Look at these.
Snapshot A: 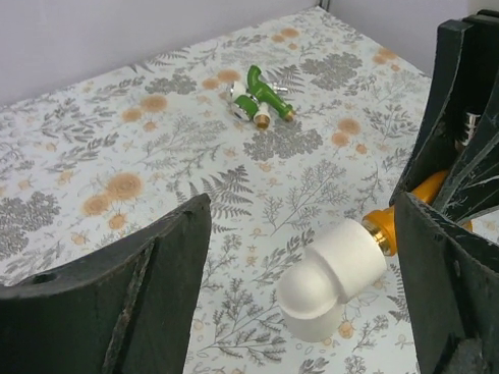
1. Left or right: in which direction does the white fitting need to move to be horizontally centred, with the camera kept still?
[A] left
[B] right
[A]
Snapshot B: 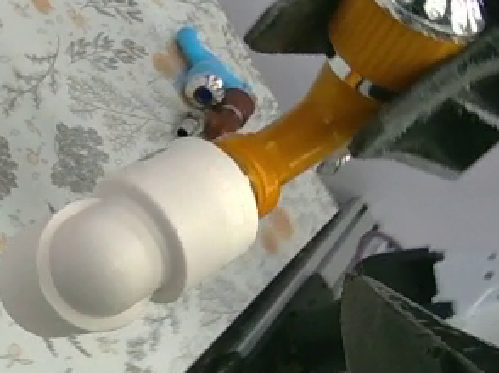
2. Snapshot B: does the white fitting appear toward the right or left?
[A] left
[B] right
[A]
